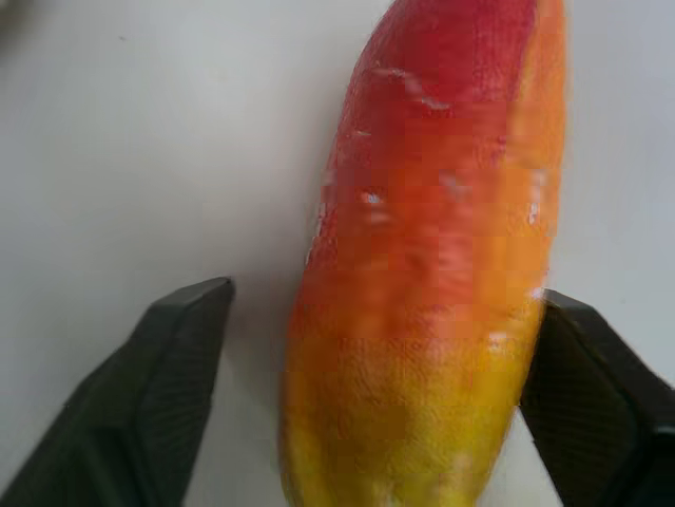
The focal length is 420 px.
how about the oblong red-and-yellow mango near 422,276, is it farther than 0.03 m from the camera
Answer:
yes
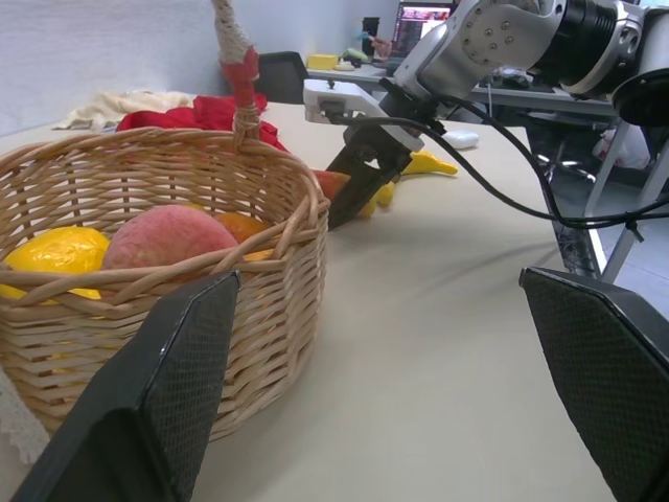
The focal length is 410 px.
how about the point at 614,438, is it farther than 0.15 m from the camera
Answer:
no
